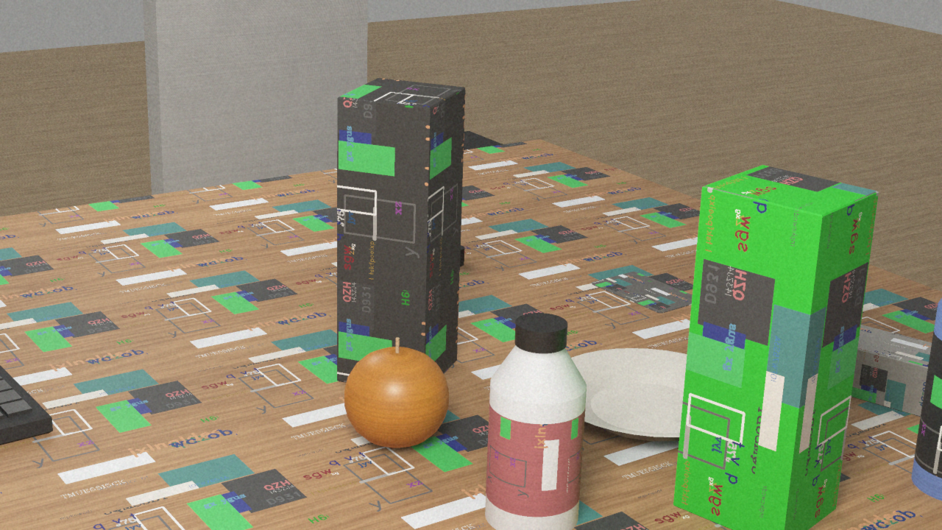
- Checking: how far is the bottle near (536, 430) from the box near (772, 347)? No need to be exact. Write numbers in words.
- One hundred forty-one millimetres
- Would you say the box near (772, 347) is behind the card near (645, 291), depth-wise, from the camera's view? True or false?
- False
- what depth is pixel (652, 378) at
No need to be exact. Write numbers in words.
- One thousand thirty-three millimetres
- Which is farther from the spot the photo was taken from, pixel (49, 264) or the bottle near (536, 430)?
- Pixel (49, 264)
- Pixel (86, 254) vs pixel (838, 438), which is nearer the lens?
- Pixel (838, 438)
